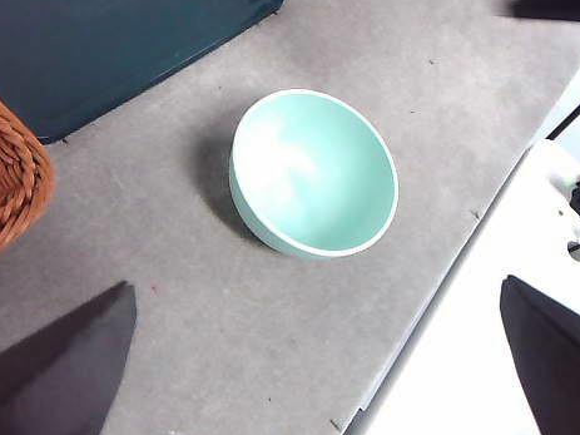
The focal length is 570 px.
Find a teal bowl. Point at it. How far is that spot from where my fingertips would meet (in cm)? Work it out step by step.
Where the fingertips would meet: pixel (324, 294), depth ≈ 12.3 cm
Teal bowl: pixel (312, 166), depth ≈ 43.7 cm
Ahead = object depth − fingertip depth = 43.7 − 12.3 = 31.4 cm
Right of the fingertips ≈ -0.7 cm
Down from the fingertips ≈ -2.3 cm
Straight-line distance = √(ahead² + right² + down²) = √(31.4² + (-0.7)² + (-2.3)²) = 31.5 cm
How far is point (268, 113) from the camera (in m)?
0.40
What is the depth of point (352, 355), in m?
0.38
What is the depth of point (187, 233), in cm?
37.2
